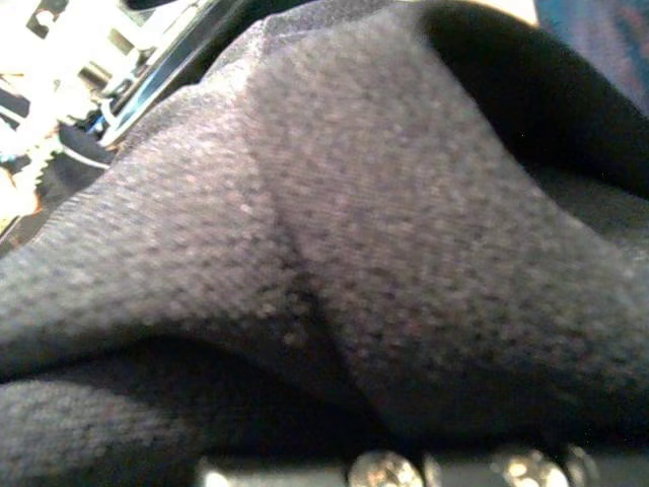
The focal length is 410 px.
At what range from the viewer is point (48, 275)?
0.204ft

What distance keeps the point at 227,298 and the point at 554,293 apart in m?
0.04

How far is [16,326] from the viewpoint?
0.06m

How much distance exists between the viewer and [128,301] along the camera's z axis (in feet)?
0.19

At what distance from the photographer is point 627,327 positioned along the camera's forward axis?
0.06 metres

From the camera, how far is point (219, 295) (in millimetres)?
54

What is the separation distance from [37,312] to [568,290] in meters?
0.08

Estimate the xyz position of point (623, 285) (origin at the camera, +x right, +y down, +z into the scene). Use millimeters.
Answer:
(43, 7, 59)

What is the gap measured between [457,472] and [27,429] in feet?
0.20

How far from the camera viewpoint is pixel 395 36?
2.30 inches

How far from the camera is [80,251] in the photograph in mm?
63

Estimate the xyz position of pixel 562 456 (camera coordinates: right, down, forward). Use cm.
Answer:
(3.6, 3.3, 6.2)

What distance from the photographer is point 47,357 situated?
0.06 meters

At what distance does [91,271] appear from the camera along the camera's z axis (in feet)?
0.20

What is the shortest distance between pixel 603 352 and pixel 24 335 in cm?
8.1

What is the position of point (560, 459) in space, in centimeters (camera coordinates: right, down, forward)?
(3.6, 3.3, 6.2)
